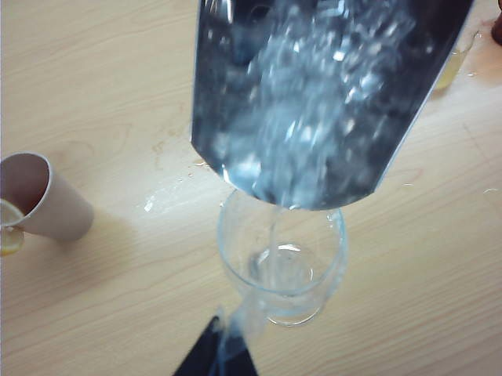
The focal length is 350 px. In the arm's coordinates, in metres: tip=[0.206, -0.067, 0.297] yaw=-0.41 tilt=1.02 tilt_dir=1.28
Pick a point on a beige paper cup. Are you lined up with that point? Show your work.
Beige paper cup: pixel (58, 215)
Spot straight below the gripper: (295, 370)
Error right in the image ≈ -0.223 m
Error up in the image ≈ 0.129 m
Image right, in the arm's axes = (cos(yaw), sin(yaw)) = (cos(-0.41), sin(-0.41)) = (0.917, -0.399)
Image up, in the arm's axes = (-sin(yaw), cos(yaw)) = (0.399, 0.917)
Move = error right × image right + error up × image up = -0.223 × (0.917, -0.399) + 0.129 × (0.399, 0.917) = (-0.153, 0.207) m
Target = tip + move = (0.206, -0.067) + (-0.153, 0.207) = (0.053, 0.140) m
Length of the move = √((-0.153)² + 0.207²) = 0.257 m
Lined up (within 0.02 m)? 0.257 ≥ 0.02, so no
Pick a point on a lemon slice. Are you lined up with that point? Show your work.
Lemon slice: pixel (12, 236)
Spot straight below the gripper: (295, 370)
Error right in the image ≈ -0.241 m
Error up in the image ≈ 0.098 m
Image right, in the arm's axes = (cos(yaw), sin(yaw)) = (cos(-0.41), sin(-0.41)) = (0.917, -0.399)
Image up, in the arm's axes = (-sin(yaw), cos(yaw)) = (0.399, 0.917)
Move = error right × image right + error up × image up = -0.241 × (0.917, -0.399) + 0.098 × (0.399, 0.917) = (-0.182, 0.186) m
Target = tip + move = (0.206, -0.067) + (-0.182, 0.186) = (0.024, 0.119) m
Length of the move = √((-0.182)² + 0.186²) = 0.260 m
Lined up (within 0.02 m)? 0.260 ≥ 0.02, so no
